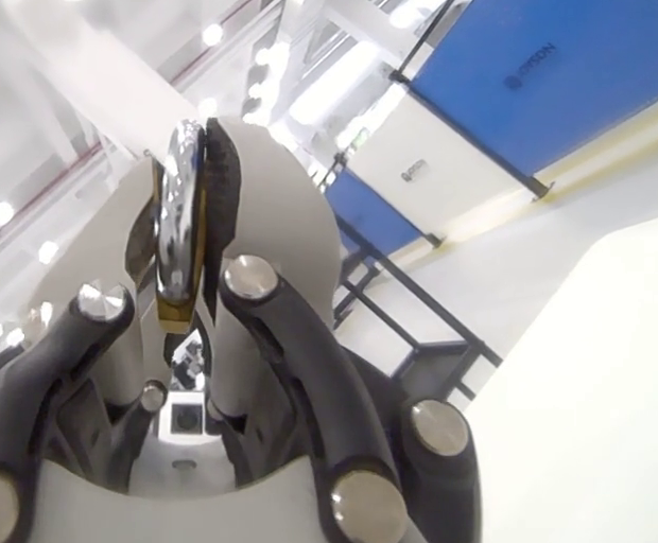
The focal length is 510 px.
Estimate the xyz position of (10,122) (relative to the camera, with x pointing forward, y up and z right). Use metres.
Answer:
(2.903, 0.938, -2.089)

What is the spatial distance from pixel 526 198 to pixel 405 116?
944 mm

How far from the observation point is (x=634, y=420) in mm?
440

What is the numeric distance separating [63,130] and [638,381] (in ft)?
12.481

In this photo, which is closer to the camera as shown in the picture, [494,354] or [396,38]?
[494,354]

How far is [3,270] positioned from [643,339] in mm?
4836

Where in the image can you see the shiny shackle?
[175,207]

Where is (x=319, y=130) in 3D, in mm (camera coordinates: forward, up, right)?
(5098, 1371, -82)

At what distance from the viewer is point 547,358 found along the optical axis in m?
0.609

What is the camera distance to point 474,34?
2850 millimetres

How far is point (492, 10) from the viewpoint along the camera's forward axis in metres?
2.655

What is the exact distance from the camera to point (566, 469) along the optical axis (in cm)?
45.8

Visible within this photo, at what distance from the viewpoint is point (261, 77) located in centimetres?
473.9

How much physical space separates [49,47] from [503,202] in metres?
3.143

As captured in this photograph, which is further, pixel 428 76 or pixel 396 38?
pixel 396 38

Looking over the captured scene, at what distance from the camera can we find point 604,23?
241.7 centimetres

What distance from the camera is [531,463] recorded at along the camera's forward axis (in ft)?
1.628

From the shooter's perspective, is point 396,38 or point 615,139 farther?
point 396,38
